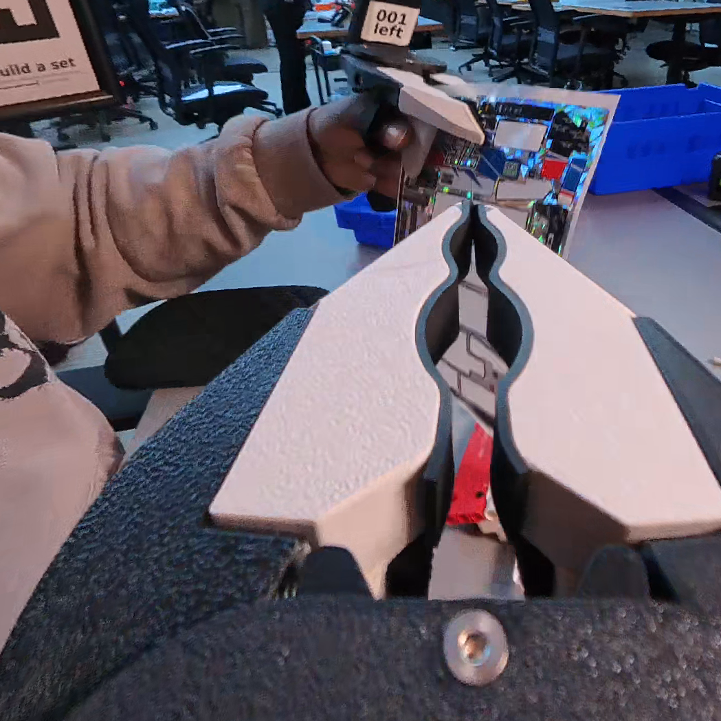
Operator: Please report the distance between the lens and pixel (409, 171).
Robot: 13.7 in
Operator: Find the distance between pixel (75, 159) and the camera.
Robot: 19.1 in
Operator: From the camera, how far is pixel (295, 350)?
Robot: 3.6 in
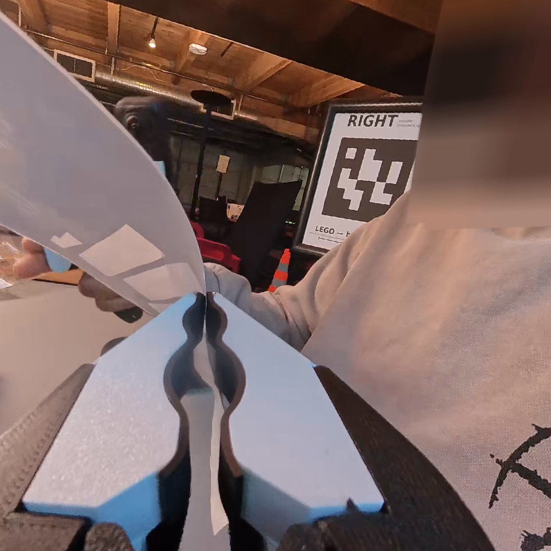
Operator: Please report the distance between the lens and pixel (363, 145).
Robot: 32.5 in
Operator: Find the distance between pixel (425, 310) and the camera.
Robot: 13.4 in
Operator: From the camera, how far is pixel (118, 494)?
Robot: 2.2 in
